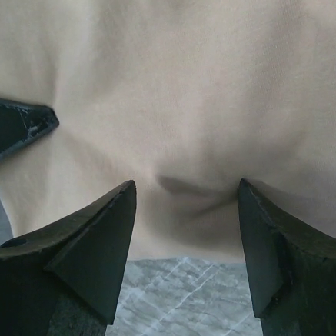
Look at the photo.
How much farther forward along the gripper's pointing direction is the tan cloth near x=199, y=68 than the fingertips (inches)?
1.7
